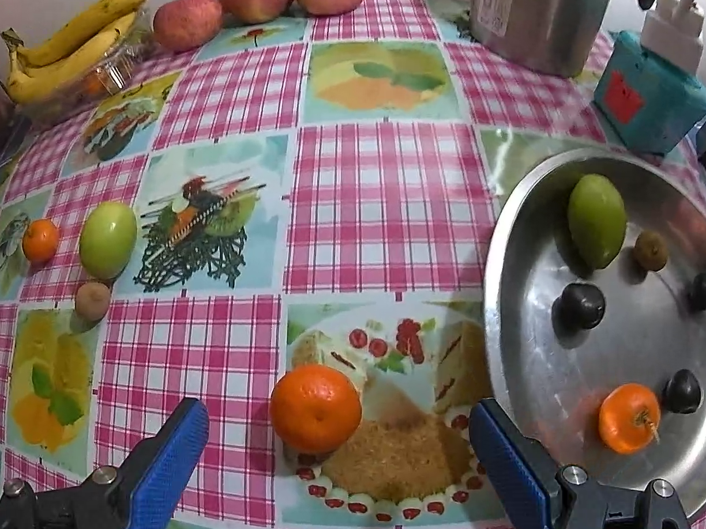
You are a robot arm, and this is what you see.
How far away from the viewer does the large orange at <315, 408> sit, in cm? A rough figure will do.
The depth is 14 cm.
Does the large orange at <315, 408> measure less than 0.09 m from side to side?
yes
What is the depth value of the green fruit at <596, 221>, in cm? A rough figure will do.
15 cm.
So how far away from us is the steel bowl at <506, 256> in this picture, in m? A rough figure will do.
0.15 m or so.
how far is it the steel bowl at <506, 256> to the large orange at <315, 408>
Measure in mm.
Just about 108 mm.
